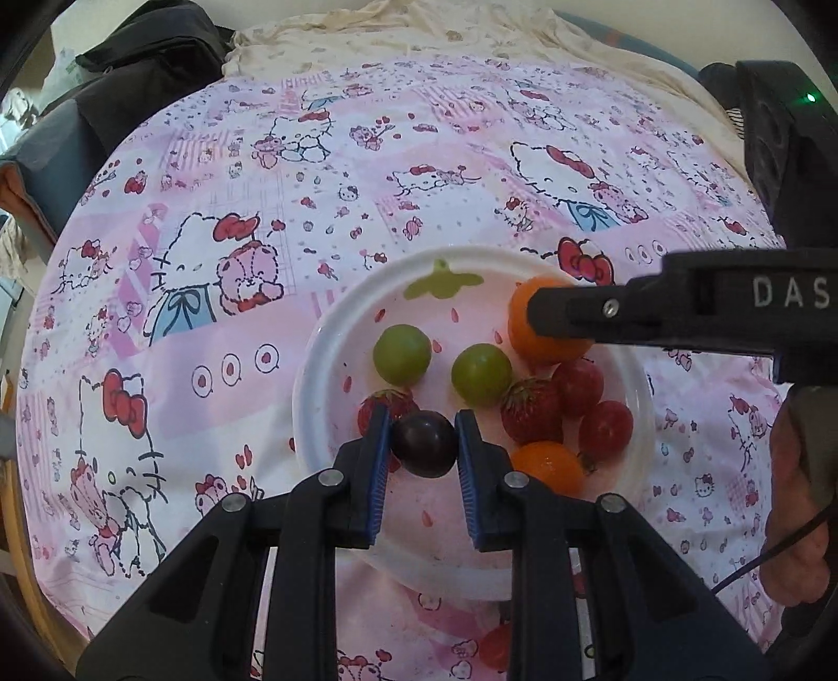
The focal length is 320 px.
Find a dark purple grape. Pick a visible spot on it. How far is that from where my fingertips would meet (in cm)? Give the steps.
Where the fingertips would meet: at (420, 420), depth ≈ 13.1 cm
Dark purple grape: at (425, 443), depth ≈ 10.2 cm
Ahead = object depth - fingertip depth = 10.2 - 13.1 = -2.9 cm
Right of the fingertips ≈ 0.2 cm
Down from the fingertips ≈ 0.0 cm
Total distance = √(ahead² + right² + down²) = √((-2.9)² + 0.2² + 0.0²) = 2.9 cm
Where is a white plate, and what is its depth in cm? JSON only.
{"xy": [335, 336], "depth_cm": 16.7}
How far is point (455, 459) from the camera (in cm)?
10.6
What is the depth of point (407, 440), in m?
0.103
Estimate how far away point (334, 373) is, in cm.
16.2
